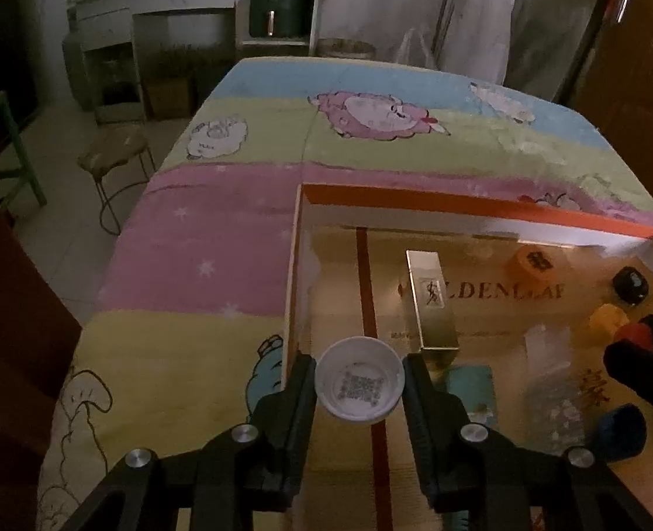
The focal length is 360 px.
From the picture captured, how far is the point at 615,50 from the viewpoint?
0.59 meters

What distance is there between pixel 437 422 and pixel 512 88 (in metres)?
1.62

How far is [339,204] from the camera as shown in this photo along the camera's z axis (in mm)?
201

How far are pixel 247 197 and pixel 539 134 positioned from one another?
341 mm

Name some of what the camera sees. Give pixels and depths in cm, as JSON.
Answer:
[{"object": "white bottle cap", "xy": [358, 382], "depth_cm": 12.3}]

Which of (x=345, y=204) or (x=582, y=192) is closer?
(x=345, y=204)

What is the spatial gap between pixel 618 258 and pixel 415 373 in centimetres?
23.6

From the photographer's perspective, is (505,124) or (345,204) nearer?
(345,204)

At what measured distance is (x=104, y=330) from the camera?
0.527ft

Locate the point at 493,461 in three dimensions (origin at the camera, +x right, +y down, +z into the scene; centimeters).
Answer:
(3.6, 4.3, 6.5)

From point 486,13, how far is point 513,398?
4.363 ft

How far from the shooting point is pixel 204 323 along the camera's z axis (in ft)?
0.56

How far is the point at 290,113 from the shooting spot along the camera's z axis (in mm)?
317

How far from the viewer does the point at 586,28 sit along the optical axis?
0.71 meters

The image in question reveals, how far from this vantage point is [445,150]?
0.29 metres

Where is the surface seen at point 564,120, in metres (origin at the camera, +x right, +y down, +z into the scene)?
(0.336, -0.213, 0.403)

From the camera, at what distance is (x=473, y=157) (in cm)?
28.9

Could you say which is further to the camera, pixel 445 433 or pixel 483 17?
pixel 483 17
